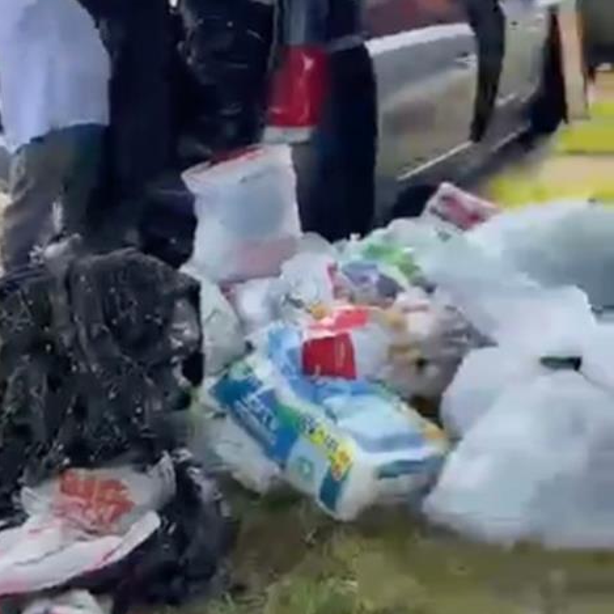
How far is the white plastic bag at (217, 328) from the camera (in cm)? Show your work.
Endpoints: (189, 266), (213, 376)
Actual size ≈ 32.5 cm
Size in pixels = sqrt((213 - 189)^2 + (376 - 266)^2) = 113 px
Focal length ≈ 1540 px
Depth = focal length * actual size / size in pixels = 1540 * 32.5 / 113 = 442.9 cm
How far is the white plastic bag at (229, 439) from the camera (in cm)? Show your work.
Endpoints: (191, 406), (282, 489)
Actual size ≈ 32.4 cm
Size in pixels = sqrt((282 - 191)^2 + (489 - 406)^2) = 123 px
Depth = focal length * actual size / size in pixels = 1540 * 32.4 / 123 = 405.7 cm
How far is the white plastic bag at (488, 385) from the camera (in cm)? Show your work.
Endpoints: (447, 432), (535, 359)
Actual size ≈ 29.8 cm
Size in pixels = sqrt((535 - 447)^2 + (432 - 359)^2) = 114 px
Depth = focal length * actual size / size in pixels = 1540 * 29.8 / 114 = 402.6 cm
